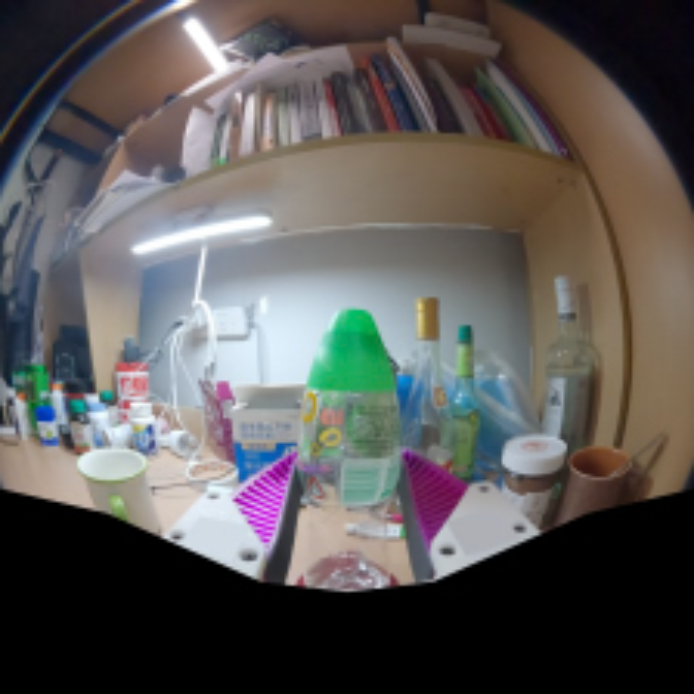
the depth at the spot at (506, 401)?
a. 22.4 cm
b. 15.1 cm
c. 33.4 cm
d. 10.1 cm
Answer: c
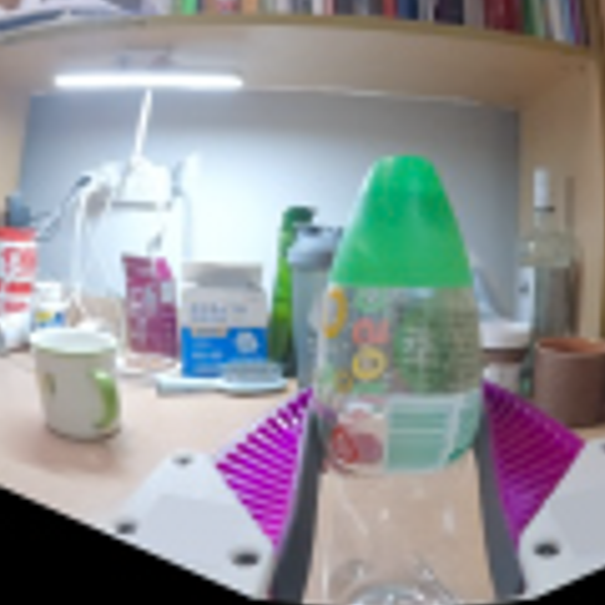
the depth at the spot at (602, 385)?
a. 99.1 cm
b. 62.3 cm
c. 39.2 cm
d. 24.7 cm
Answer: c
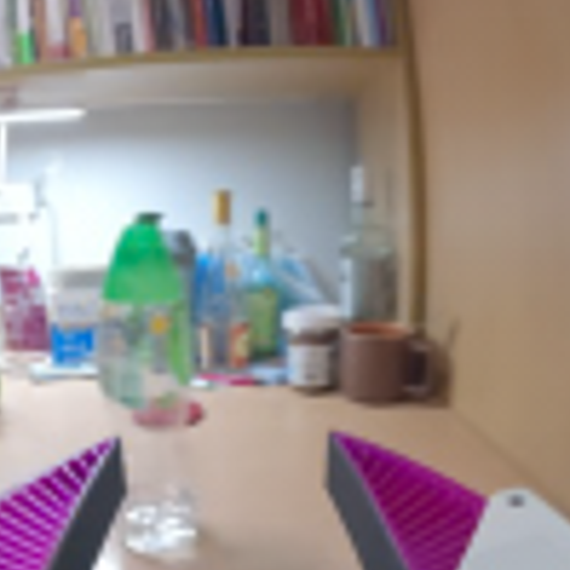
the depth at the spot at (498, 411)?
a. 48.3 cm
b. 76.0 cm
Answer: a
